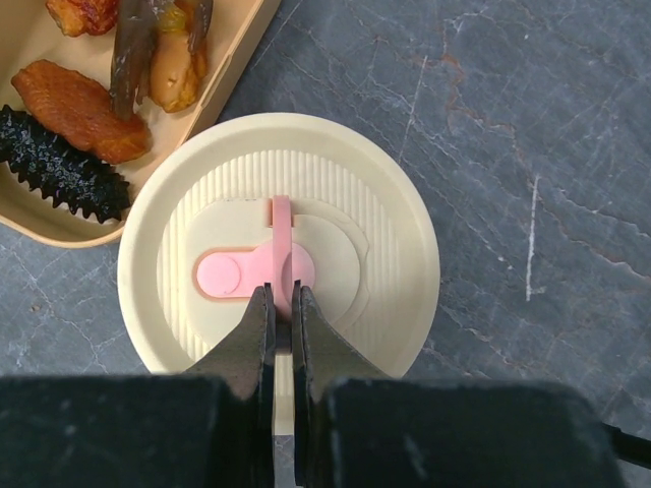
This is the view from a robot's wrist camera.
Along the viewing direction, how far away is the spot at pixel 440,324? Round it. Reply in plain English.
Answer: Looking through the camera, the spot at pixel 440,324 is about 0.24 meters away.
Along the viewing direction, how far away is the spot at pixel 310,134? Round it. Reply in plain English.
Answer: Looking through the camera, the spot at pixel 310,134 is about 0.16 meters away.
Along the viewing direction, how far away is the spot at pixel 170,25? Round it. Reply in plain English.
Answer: Looking through the camera, the spot at pixel 170,25 is about 0.20 meters away.
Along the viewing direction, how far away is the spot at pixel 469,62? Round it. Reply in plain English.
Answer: Looking through the camera, the spot at pixel 469,62 is about 0.24 meters away.
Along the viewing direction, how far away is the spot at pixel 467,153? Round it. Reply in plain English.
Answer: Looking through the camera, the spot at pixel 467,153 is about 0.25 meters away.
